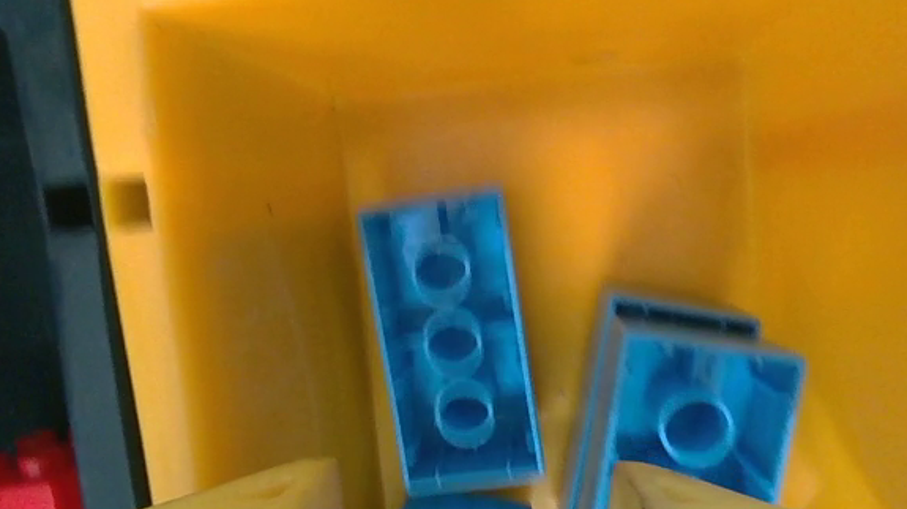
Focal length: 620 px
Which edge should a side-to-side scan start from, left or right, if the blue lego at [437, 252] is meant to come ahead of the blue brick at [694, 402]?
left
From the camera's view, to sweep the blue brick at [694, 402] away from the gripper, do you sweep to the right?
yes
